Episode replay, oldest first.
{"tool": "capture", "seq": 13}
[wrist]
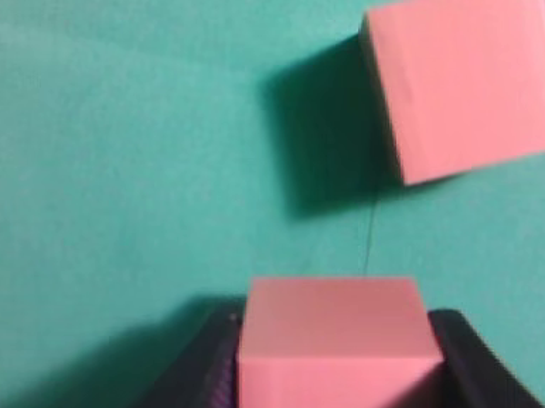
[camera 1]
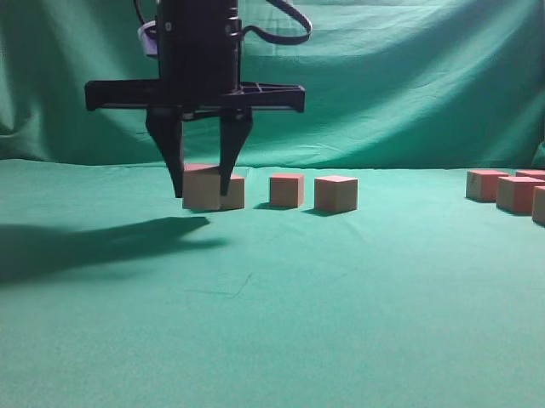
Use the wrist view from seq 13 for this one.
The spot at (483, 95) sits 112 mm from the camera.
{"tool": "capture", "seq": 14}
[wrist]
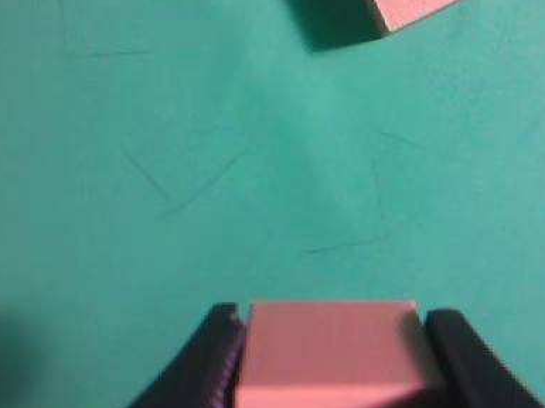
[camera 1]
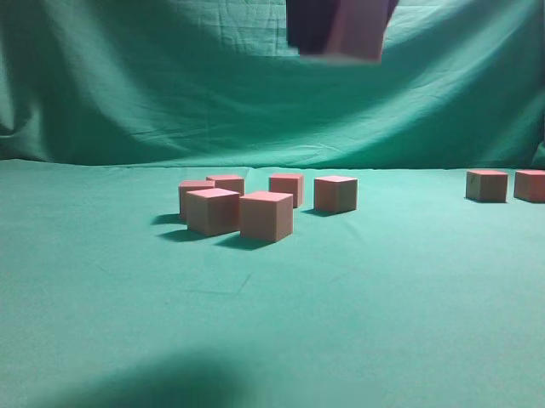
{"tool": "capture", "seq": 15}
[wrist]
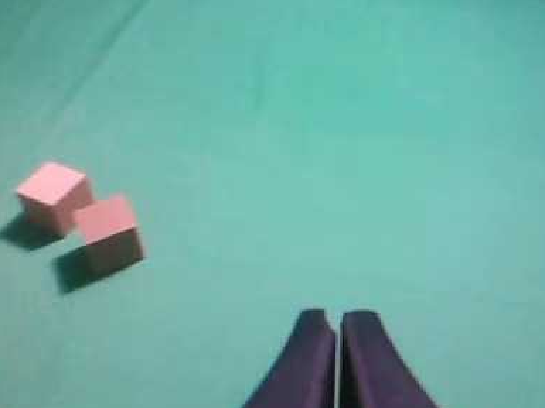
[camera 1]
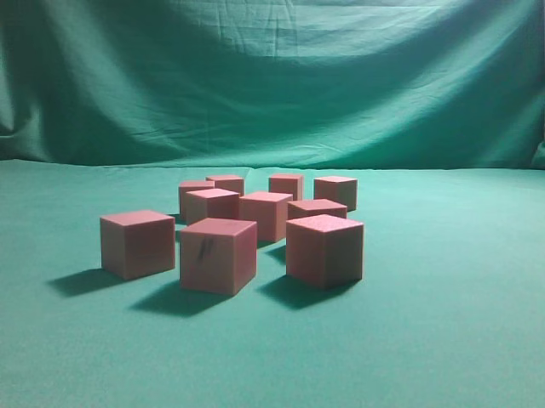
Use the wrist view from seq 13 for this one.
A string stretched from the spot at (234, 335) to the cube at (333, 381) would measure 18 mm.
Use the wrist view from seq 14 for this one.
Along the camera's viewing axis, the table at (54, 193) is 250 mm out.
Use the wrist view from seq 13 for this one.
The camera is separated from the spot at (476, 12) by 111 mm.
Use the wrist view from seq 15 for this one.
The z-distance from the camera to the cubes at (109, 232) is 412 mm.
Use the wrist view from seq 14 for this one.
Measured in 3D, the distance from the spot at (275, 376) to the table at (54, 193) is 170 mm.
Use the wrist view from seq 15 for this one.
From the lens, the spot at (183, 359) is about 380 mm away.
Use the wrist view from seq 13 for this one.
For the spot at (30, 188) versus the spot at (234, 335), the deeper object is the spot at (30, 188).
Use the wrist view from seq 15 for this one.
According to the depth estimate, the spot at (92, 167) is 492 mm from the camera.
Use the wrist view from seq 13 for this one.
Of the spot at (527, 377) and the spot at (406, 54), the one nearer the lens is the spot at (527, 377).
